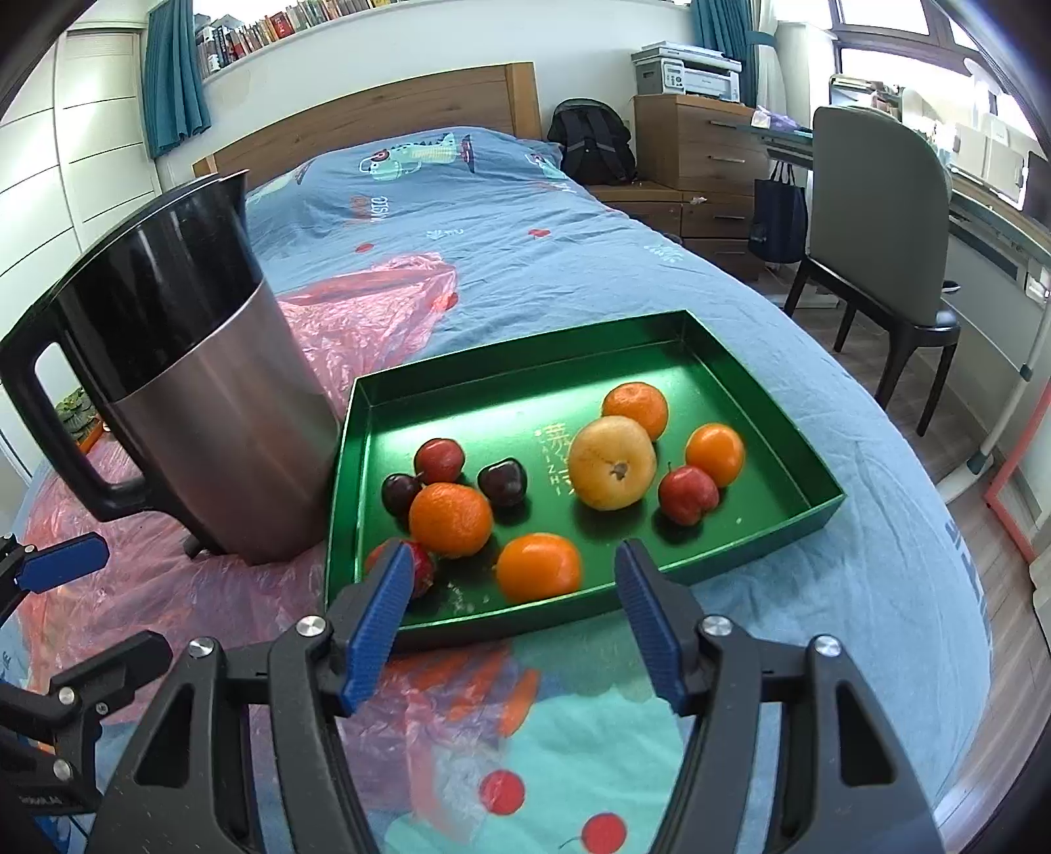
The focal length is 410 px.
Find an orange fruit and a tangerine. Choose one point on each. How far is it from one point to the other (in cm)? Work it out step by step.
Orange fruit: at (450, 517), depth ≈ 20.3 cm
Tangerine: at (640, 401), depth ≈ 24.6 cm
Offset across the image ≈ 12.9 cm
Depth offset = 24.6 - 20.3 = 4.3 cm
Distance = sqrt(offset across the image^2 + depth offset^2) = sqrt(12.9^2 + 4.3^2) = 13.6 cm
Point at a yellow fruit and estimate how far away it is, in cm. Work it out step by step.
Pixel: (611, 454)
Edge pixels: (595, 421), (627, 505)
Size in pixels = sqrt((627 - 595)^2 + (505 - 421)^2) = 90 px
Actual size ≈ 5.0 cm
Depth = focal length * actual size / size in pixels = 410 * 5.0 / 90 = 22.8 cm
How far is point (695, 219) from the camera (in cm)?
135.4
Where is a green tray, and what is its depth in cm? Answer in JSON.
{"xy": [516, 399], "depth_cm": 31.8}
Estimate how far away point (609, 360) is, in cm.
33.6
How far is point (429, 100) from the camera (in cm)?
118.4
